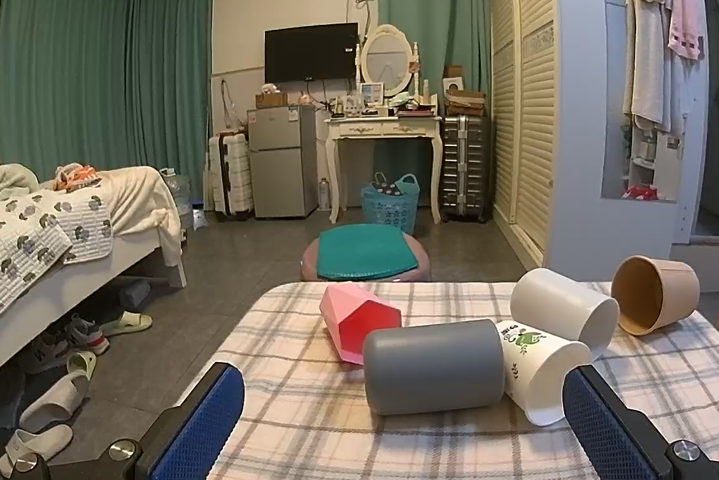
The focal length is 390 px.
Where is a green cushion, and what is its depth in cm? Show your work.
Position in the image: (351, 252)
Endpoints: (318, 251), (411, 251)
Size in pixels = 411 - 318 = 93 px
True size: about 18.7 cm
Depth = focal length * true size / size in pixels = 390 * 18.7 / 93 = 78.4 cm
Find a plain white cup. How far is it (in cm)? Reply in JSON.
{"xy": [549, 301], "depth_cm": 36.0}
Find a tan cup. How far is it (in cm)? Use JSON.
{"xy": [672, 290], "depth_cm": 34.7}
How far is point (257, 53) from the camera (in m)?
2.67
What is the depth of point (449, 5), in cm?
244.0
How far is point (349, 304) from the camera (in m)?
0.36
